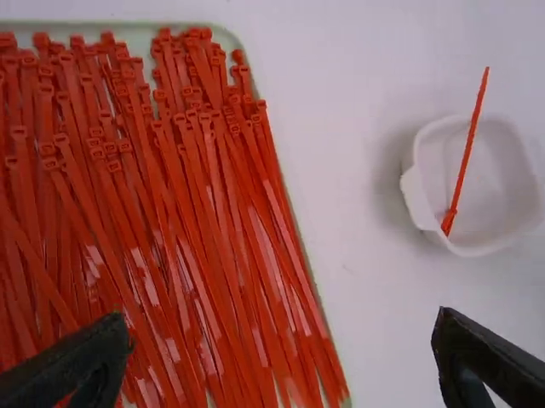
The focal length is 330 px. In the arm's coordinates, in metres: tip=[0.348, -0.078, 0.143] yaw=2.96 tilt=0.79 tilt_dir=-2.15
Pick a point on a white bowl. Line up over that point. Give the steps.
White bowl: at (511, 234)
Where the gripper would land: (197, 307)
Offset right in the image: about 0.328 m
Offset up in the image: about 0.071 m
Image right, in the arm's axes = (cos(yaw), sin(yaw)) = (cos(2.96), sin(2.96)) = (-0.984, 0.181)
Image up, in the arm's axes = (-sin(yaw), cos(yaw)) = (-0.181, -0.984)
Move = offset right * image right + offset up * image up = 0.328 * (-0.984, 0.181) + 0.071 * (-0.181, -0.984) = (-0.336, -0.010) m
Goal = tip + move = (0.348, -0.078) + (-0.336, -0.010) = (0.012, -0.088) m
Length of the move = sqrt((-0.336)^2 + (-0.010)^2) = 0.336 m
Already lined up (within 0.02 m)? 0.336 >= 0.02, so no
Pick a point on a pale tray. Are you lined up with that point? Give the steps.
Pale tray: at (216, 34)
Where the gripper would land: (197, 307)
Offset right in the image: about 0.001 m
Offset up in the image: about 0.237 m
Image right, in the arm's axes = (cos(yaw), sin(yaw)) = (cos(2.96), sin(2.96)) = (-0.984, 0.181)
Image up, in the arm's axes = (-sin(yaw), cos(yaw)) = (-0.181, -0.984)
Move = offset right * image right + offset up * image up = 0.001 * (-0.984, 0.181) + 0.237 * (-0.181, -0.984) = (-0.044, -0.233) m
Goal = tip + move = (0.348, -0.078) + (-0.044, -0.233) = (0.304, -0.311) m
Length of the move = sqrt((-0.044)^2 + (-0.233)^2) = 0.237 m
Lined up (within 0.02 m)? 0.237 >= 0.02, so no
